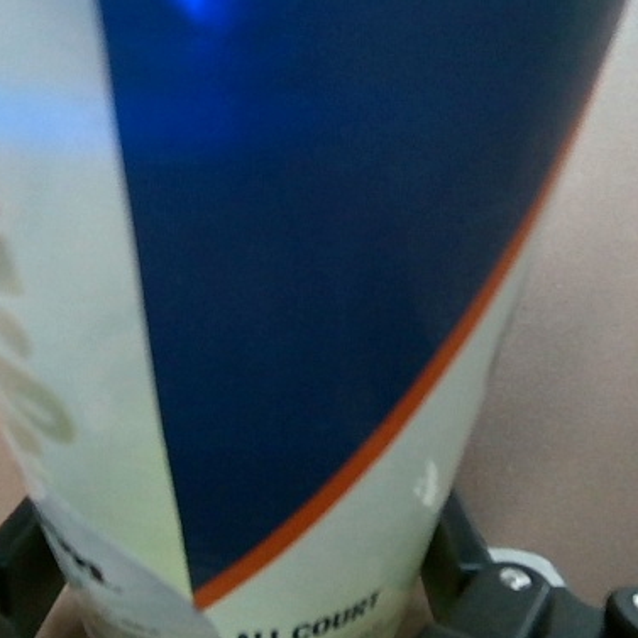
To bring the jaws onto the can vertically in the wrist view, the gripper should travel 0.084 m up.
